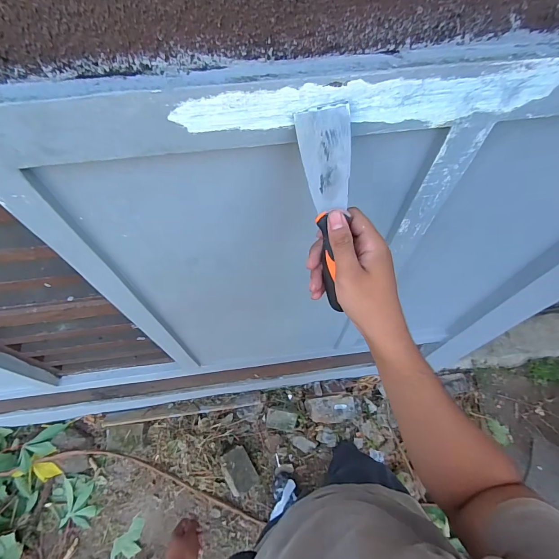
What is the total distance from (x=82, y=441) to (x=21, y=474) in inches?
9.98

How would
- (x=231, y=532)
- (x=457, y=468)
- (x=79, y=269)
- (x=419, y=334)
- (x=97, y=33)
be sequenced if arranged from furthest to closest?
(x=231, y=532), (x=419, y=334), (x=79, y=269), (x=457, y=468), (x=97, y=33)

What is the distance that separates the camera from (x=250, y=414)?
141.8cm

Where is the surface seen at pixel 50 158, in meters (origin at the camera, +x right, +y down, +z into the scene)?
(-0.219, -0.116, 0.314)

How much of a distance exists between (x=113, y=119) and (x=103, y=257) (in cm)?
24.1

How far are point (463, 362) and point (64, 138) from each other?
5.749ft

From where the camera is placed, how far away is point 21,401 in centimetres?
128.4

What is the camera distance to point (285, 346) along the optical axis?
103.6 cm

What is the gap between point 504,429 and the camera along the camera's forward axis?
1500 mm

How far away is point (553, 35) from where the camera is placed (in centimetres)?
29.0

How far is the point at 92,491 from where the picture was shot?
1.355 m

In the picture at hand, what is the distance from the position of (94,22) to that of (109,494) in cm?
164.9

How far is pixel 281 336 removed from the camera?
1007mm

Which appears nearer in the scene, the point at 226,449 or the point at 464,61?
the point at 464,61

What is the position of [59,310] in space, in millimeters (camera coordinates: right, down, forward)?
(-444, 62, 662)

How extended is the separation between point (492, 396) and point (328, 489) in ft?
4.319

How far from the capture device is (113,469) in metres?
1.376

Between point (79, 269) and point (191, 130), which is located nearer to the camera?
point (191, 130)

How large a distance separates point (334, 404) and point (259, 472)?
42.5cm

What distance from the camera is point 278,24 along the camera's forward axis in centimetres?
25.6

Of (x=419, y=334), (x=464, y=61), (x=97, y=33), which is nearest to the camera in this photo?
(x=97, y=33)

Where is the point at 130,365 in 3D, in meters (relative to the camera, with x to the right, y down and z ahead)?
(-0.454, 0.260, 0.997)

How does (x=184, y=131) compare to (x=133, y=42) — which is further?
(x=184, y=131)
